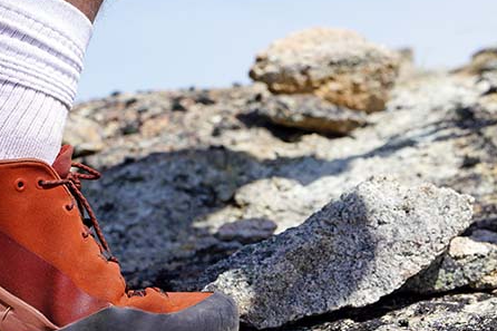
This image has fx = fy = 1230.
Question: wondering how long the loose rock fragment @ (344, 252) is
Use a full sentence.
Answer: The overall length of the loose rock fragment @ (344, 252) works out to 21.4 centimetres.

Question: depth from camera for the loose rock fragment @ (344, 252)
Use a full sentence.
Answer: The distance between the camera and the loose rock fragment @ (344, 252) comes out to 94.5 centimetres.

